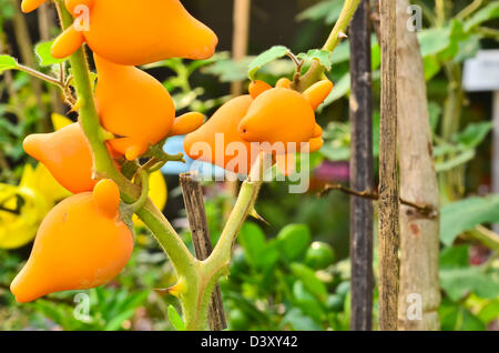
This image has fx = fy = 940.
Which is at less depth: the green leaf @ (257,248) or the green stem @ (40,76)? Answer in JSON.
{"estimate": "green stem"}
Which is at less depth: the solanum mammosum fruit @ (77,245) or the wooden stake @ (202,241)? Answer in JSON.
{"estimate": "solanum mammosum fruit"}
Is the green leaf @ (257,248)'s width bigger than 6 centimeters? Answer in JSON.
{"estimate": false}
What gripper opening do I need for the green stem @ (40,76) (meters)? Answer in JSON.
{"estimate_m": 0.003}
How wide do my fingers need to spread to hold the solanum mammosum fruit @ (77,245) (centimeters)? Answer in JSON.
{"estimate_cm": 3.7}
